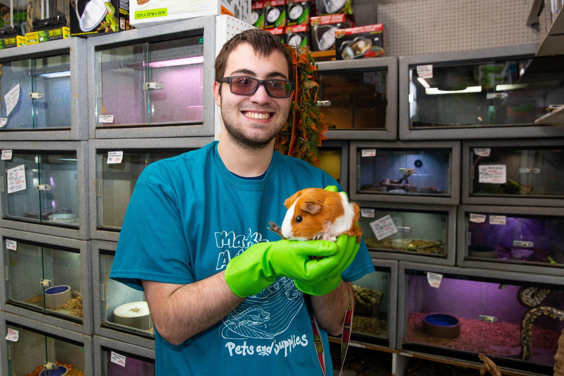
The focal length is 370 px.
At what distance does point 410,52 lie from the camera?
3168 mm

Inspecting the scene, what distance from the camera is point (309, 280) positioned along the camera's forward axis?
3.09 ft

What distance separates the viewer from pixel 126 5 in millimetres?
1988

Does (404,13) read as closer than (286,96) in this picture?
No

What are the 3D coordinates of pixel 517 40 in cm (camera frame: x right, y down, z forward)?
(183, -115, 288)

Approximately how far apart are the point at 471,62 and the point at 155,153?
2.06m

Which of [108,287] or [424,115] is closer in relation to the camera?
[108,287]

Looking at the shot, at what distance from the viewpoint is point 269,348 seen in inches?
43.8

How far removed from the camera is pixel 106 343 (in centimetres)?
212

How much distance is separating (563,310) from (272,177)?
228 cm

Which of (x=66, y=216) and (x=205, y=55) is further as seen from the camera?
(x=66, y=216)

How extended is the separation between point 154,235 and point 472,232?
2262mm

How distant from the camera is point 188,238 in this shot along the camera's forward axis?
3.66ft

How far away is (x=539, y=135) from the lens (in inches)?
88.4

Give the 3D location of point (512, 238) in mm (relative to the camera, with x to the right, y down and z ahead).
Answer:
(1564, 343, 2508)

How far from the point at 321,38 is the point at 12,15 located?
2246 millimetres

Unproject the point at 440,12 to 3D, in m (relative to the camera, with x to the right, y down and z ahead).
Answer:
(1.31, -1.45, 3.06)

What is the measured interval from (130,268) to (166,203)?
0.21 metres

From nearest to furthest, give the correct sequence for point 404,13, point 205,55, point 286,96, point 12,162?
point 286,96, point 205,55, point 12,162, point 404,13

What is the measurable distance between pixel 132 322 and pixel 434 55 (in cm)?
253

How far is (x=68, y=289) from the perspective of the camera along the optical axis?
2408 mm

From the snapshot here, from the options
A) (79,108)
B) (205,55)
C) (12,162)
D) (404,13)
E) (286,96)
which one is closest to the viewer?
(286,96)

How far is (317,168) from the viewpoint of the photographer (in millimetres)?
1400
